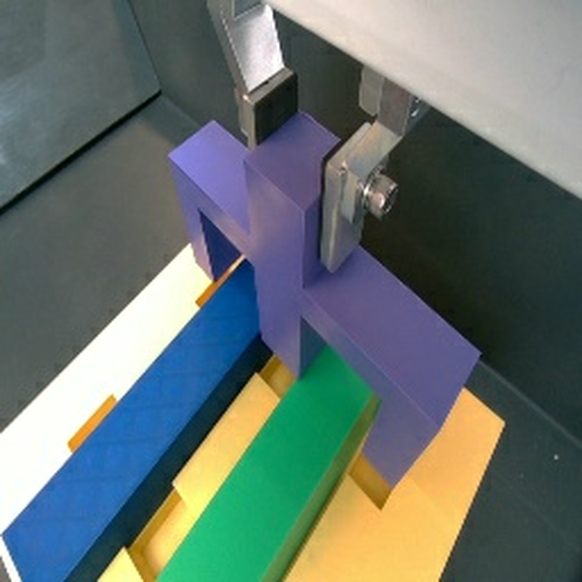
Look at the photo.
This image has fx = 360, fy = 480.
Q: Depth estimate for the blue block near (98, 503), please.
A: 0.173 m
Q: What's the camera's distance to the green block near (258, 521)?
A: 0.163 m
